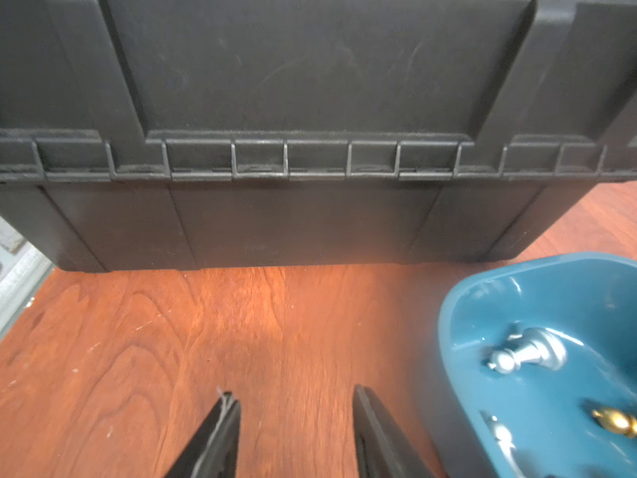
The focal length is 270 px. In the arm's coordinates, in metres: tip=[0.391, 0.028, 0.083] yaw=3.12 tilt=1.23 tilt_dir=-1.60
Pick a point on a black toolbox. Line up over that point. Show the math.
Black toolbox: pixel (165, 133)
Where the gripper would land: (296, 438)
Gap right in the picture: about -0.064 m
Gap up in the picture: about 0.093 m
Picture right, in the arm's axes = (cos(yaw), sin(yaw)) = (cos(3.12), sin(3.12)) = (-1.000, 0.022)
Picture up, in the arm's axes = (-sin(yaw), cos(yaw)) = (-0.022, -1.000)
Move = gap right * picture right + gap up * picture up = -0.064 * (-1.000, 0.022) + 0.093 * (-0.022, -1.000) = (0.062, -0.094) m
Goal = tip + move = (0.391, 0.028) + (0.062, -0.094) = (0.453, -0.066) m
Length of the move = sqrt(0.062^2 + (-0.094)^2) = 0.113 m
Already lined up (within 0.02 m)? 0.113 >= 0.02, so no
